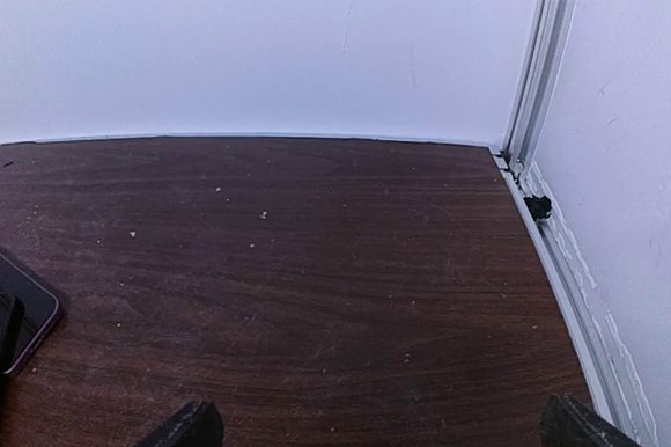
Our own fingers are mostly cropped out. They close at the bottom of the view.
The forward distance from the fingertips along the gripper's axis to the phone is 9.9 centimeters.
The phone lies to the gripper's left.
